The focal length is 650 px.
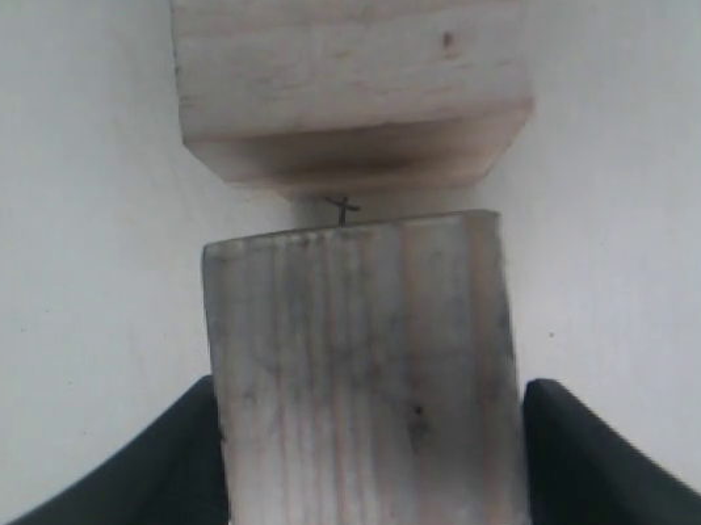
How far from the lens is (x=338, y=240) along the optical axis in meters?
0.098

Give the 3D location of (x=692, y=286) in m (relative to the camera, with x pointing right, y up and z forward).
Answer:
(0.084, -0.006, 0.157)

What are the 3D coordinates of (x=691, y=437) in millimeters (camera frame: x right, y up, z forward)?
(81, -42, 154)

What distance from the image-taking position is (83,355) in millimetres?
165

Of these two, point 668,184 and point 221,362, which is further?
point 668,184

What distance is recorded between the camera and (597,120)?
162mm

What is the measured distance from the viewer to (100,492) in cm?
8.1

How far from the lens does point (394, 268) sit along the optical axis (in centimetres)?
9.7

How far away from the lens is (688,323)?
0.157 meters

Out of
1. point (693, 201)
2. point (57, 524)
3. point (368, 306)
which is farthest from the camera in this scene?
point (693, 201)

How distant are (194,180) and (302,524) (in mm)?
97

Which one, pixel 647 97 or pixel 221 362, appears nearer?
pixel 221 362

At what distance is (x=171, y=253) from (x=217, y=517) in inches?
2.99

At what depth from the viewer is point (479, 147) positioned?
0.409 ft

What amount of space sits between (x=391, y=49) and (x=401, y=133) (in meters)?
0.014

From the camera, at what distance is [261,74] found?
4.17 inches

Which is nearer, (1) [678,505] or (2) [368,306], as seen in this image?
(1) [678,505]

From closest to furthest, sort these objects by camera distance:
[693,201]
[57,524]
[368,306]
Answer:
1. [57,524]
2. [368,306]
3. [693,201]

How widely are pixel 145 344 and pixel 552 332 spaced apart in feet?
0.330

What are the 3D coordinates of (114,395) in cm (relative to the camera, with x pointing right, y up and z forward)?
(-5.8, -3.3, 16.3)

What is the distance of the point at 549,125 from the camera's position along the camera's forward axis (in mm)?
163

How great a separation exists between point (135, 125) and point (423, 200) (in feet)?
0.254
